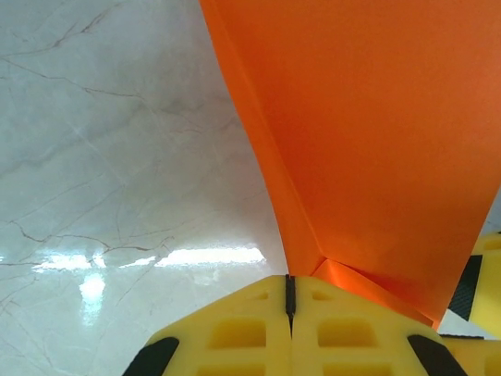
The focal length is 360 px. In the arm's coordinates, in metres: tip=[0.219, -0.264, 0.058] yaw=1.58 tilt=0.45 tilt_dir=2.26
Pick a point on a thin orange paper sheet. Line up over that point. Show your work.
Thin orange paper sheet: pixel (384, 80)
Going straight down, the gripper lands at: (250, 237)
Error right in the picture ≈ 0.038 m
Error up in the picture ≈ 0.056 m
Picture right, in the arm's axes = (cos(yaw), sin(yaw)) = (cos(1.58), sin(1.58)) = (-0.009, 1.000)
Picture up, in the arm's axes = (-sin(yaw), cos(yaw)) = (-1.000, -0.009)
Move = error right * picture right + error up * picture up = 0.038 * (-0.009, 1.000) + 0.056 * (-1.000, -0.009) = (-0.056, 0.037) m
New position = tip + move = (0.219, -0.264) + (-0.056, 0.037) = (0.163, -0.227) m
Distance to move = sqrt((-0.056)^2 + 0.037^2) = 0.067 m
Lined up already (within 0.02 m)? 0.067 >= 0.02, so no
